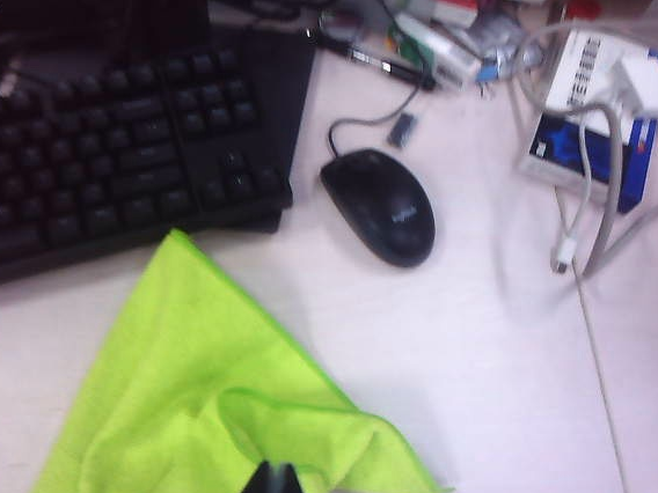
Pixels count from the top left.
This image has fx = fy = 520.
Measure the straight-line distance from the mouse near x=379, y=205 to the black keyboard near x=97, y=144. Give it in cm. Use a full sentence. The 3D distance between the mouse near x=379, y=205 and the black keyboard near x=97, y=144 comes to 20.2 centimeters.
Where along the depth axis is the rag near x=214, y=407, counting from the camera in cm? Use a full sentence. The distance between the lens and the rag near x=214, y=407 is 30.2 centimeters.
The spot at x=426, y=419 to the rag near x=214, y=407, how far in cm? Use a full sentence. The estimated distance from the rag near x=214, y=407 to the spot at x=426, y=419 is 13.9 centimeters.
How far is the spot at x=88, y=139 to the spot at x=621, y=109 in cm? Use a full sentence. The 3D distance between the spot at x=88, y=139 and the spot at x=621, y=109 comes to 43.6 centimeters.
how far between the spot at x=550, y=428 and the spot at x=33, y=427
Give it in cm. Use a full sentence. distance from the spot at x=550, y=428 to the spot at x=33, y=427 is roughly 33.1 centimeters
